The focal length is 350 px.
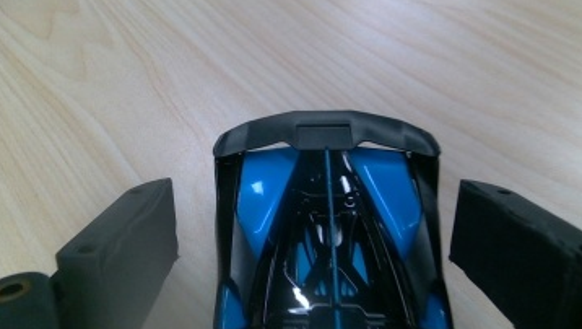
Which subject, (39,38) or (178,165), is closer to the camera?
(178,165)

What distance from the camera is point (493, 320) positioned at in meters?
0.11

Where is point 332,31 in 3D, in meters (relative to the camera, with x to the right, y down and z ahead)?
(0.021, -0.068, 0.185)

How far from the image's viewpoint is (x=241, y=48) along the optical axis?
179mm

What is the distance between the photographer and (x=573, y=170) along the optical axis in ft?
0.46

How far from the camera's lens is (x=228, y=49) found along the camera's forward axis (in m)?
0.18

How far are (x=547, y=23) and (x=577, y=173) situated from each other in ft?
0.30

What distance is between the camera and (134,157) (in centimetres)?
14.5

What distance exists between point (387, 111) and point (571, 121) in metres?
0.08

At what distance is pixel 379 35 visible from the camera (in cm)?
18.3

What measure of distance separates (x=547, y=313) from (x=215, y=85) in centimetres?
14.5

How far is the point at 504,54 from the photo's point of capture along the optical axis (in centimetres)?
17.6

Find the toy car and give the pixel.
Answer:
[329,250]

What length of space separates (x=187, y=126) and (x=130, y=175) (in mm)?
31

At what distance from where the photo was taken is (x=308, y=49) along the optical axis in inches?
7.00

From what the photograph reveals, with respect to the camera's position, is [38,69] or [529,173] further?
[38,69]

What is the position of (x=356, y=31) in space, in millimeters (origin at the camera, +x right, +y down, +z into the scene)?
(34, -68, 185)
